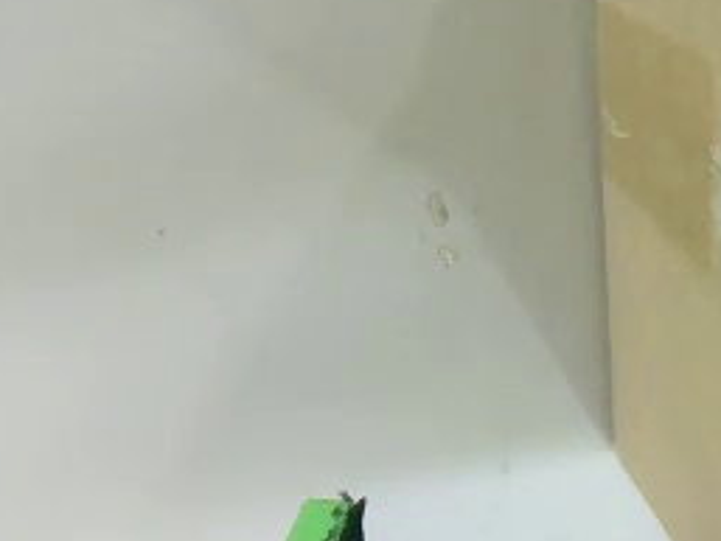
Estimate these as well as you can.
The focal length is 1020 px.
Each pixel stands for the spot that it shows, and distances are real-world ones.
Question: Based on this photo, what's the distance between the point at (x=683, y=4) and the point at (x=352, y=407)? A rough figure will do.
Answer: Estimated: 156 millimetres.

Question: Quick one: depth of the point at (x=211, y=253)? A rough figure will do.
Answer: Approximately 269 millimetres.

Question: I want to know how far the point at (x=194, y=60) is from the camera. A rough figure will do.
Answer: The point at (x=194, y=60) sits about 247 millimetres away.

Question: Nearer to camera: the point at (x=444, y=329), or the point at (x=51, y=161)?
Answer: The point at (x=51, y=161) is the nearer one.

Question: What is the depth value of the point at (x=683, y=4)? A rough figure will do.
Answer: That's 191 millimetres.

Question: Distance of the point at (x=528, y=475) relative to the point at (x=194, y=60)? A rough figure will do.
Answer: It's about 167 millimetres.

